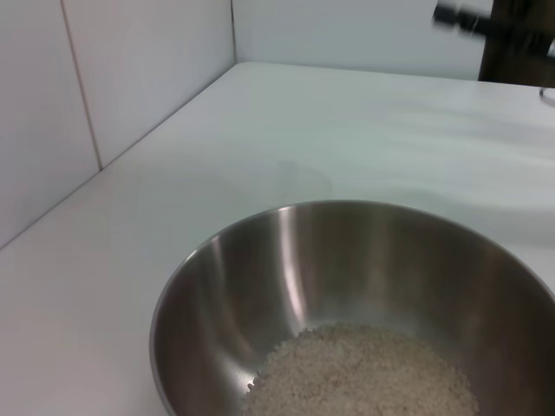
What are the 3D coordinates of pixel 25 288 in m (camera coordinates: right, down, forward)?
(-0.208, 0.066, 0.452)

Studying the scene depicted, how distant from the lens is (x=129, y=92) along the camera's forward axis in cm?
64.3

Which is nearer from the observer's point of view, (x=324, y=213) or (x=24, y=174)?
(x=324, y=213)

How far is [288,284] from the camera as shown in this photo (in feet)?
1.266

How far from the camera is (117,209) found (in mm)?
548

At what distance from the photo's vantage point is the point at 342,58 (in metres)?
0.872

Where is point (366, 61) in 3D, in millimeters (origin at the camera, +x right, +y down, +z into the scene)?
(154, -243, 862)

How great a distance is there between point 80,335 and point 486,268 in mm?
296

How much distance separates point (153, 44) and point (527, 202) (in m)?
0.477

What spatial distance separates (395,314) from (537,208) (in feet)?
0.769

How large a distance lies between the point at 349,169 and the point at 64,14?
1.098 ft

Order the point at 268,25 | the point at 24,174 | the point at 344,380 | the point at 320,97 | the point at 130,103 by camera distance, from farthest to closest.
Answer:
the point at 268,25, the point at 320,97, the point at 130,103, the point at 24,174, the point at 344,380

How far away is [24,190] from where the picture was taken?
513mm

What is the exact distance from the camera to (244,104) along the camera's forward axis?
770mm

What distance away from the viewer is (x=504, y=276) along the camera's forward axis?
33.2cm

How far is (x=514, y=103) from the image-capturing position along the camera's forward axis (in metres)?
0.738

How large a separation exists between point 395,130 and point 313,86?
19.1 cm

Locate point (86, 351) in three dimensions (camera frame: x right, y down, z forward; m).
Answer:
(-0.136, 0.104, 0.392)

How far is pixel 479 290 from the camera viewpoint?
1.139ft

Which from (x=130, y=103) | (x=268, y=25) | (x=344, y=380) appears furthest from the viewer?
(x=268, y=25)

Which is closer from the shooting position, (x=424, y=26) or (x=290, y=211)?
(x=290, y=211)

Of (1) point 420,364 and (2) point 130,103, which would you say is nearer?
(1) point 420,364

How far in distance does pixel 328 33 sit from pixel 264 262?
588 millimetres
